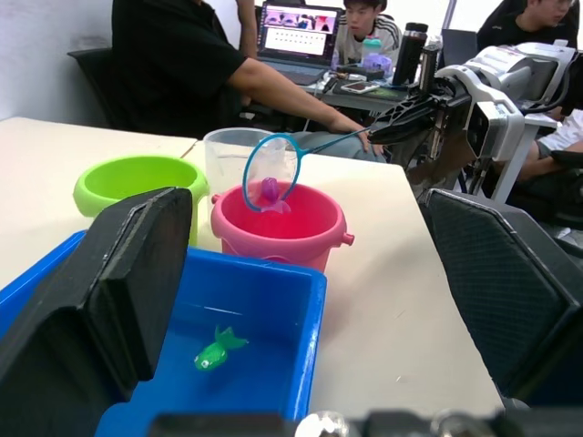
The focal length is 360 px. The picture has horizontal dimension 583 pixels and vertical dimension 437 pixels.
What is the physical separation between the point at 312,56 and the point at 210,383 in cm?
133.3

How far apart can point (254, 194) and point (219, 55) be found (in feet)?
2.123

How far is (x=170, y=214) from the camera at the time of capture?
0.259 ft

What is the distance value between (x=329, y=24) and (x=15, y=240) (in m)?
1.237

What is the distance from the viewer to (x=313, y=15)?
129.3 cm

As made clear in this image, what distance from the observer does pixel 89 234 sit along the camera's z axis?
6.5 centimetres

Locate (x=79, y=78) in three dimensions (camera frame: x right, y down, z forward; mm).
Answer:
(-486, -313, 835)

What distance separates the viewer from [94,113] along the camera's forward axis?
871 mm

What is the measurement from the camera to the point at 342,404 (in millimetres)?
248

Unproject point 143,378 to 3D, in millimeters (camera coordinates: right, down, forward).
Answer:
(-28, 32, 69)

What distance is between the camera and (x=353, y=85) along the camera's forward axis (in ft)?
4.117

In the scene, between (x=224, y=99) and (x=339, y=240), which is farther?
(x=224, y=99)

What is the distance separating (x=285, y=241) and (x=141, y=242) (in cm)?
21.2

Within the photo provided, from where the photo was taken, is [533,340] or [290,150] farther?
[290,150]

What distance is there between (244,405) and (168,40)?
2.789ft

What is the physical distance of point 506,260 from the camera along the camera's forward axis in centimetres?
6.6

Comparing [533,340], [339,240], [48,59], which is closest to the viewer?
[533,340]

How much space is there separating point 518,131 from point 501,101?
0.029 m

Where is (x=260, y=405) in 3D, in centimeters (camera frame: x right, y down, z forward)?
(-1.8, 12.5, 22.9)

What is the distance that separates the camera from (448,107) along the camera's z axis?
31.2 cm

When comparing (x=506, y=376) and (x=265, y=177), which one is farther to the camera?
(x=265, y=177)

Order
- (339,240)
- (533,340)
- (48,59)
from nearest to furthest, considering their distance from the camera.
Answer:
(533,340) < (339,240) < (48,59)

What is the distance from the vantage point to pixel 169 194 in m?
0.082
